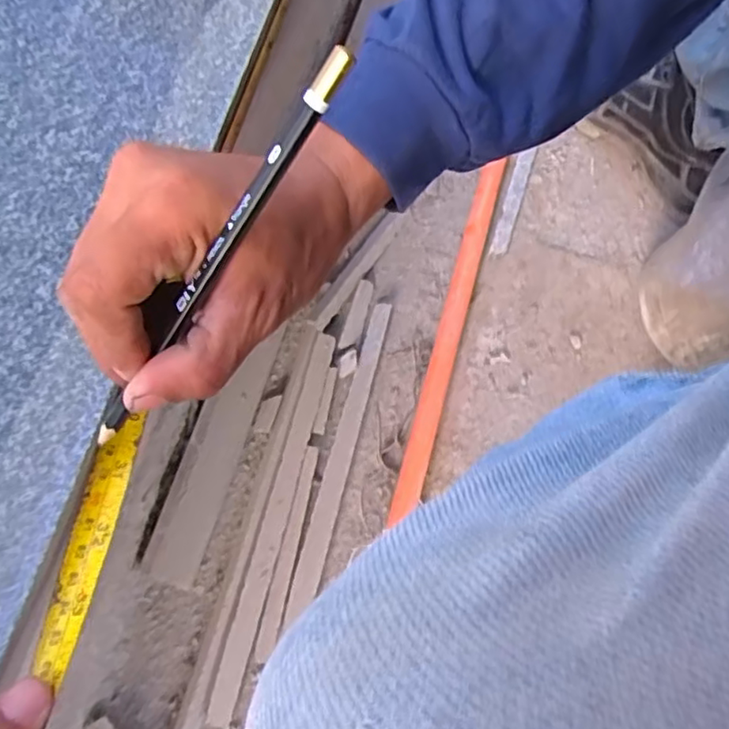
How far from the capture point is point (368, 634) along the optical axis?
9.2cm

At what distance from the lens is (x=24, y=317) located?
0.260 metres

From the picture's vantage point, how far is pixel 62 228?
274 mm

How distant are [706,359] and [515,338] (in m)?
0.157

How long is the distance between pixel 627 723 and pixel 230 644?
440 millimetres

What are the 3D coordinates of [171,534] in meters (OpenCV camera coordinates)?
(-0.142, 0.125, 0.461)

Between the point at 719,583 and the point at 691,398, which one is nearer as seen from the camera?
the point at 719,583

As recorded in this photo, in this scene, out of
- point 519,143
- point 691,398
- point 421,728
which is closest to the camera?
point 421,728

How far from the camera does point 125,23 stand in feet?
1.018

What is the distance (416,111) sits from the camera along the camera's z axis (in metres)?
0.246

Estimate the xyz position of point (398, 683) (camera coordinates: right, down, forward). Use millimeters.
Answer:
(4, 42, 83)

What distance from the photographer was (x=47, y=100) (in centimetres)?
29.5

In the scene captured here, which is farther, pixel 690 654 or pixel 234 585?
pixel 234 585

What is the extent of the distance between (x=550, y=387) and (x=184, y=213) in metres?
0.423

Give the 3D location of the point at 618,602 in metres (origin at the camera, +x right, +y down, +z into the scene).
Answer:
(0.035, 0.033, 0.088)

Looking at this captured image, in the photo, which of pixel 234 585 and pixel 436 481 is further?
pixel 436 481

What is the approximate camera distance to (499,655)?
0.273ft

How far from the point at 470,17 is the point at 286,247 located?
0.121 metres

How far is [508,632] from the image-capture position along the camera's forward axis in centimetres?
8.6

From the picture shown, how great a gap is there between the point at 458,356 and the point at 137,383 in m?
0.374

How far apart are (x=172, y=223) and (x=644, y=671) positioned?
0.172 m

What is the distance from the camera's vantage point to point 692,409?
0.412ft

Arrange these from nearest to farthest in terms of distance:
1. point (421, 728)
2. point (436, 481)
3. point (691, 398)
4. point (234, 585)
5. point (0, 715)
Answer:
point (421, 728)
point (691, 398)
point (0, 715)
point (234, 585)
point (436, 481)
